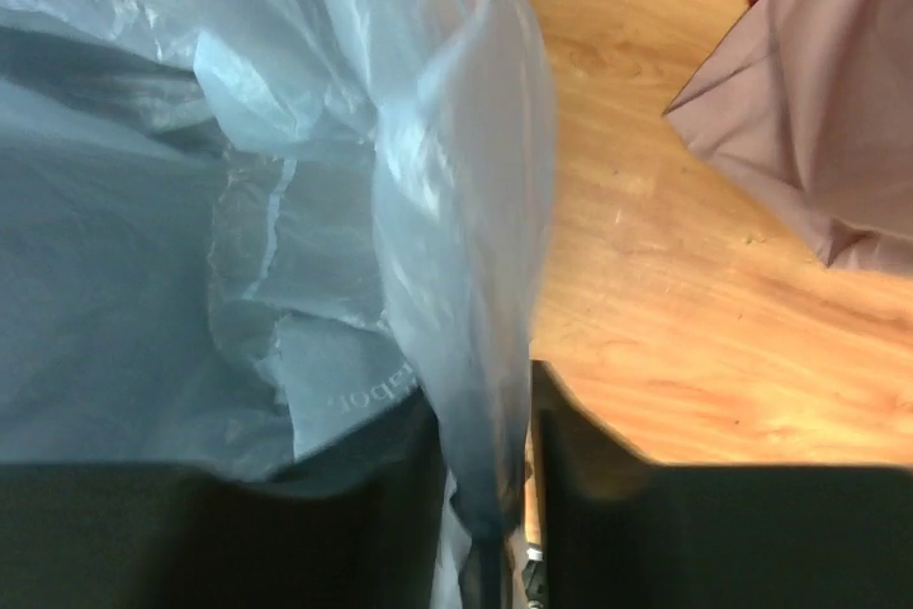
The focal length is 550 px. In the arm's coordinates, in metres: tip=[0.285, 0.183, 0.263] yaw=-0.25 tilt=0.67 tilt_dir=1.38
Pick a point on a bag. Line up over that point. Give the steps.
Bag: at (864, 107)
Where the gripper would land: (491, 373)
Error right in the image ≈ 0.195 m
Error up in the image ≈ 0.097 m
Image right, in the arm's axes = (cos(yaw), sin(yaw)) = (cos(-0.25), sin(-0.25)) = (0.969, -0.247)
Image up, in the arm's axes = (-sin(yaw), cos(yaw)) = (0.247, 0.969)
Move = error right × image right + error up × image up = 0.195 × (0.969, -0.247) + 0.097 × (0.247, 0.969) = (0.213, 0.046) m
Goal = tip + move = (0.285, 0.183) + (0.213, 0.046) = (0.498, 0.229) m
Length of the move = √(0.213² + 0.046²) = 0.218 m
Lined up before moving (within 0.02 m)? 0.218 ≥ 0.02, so no
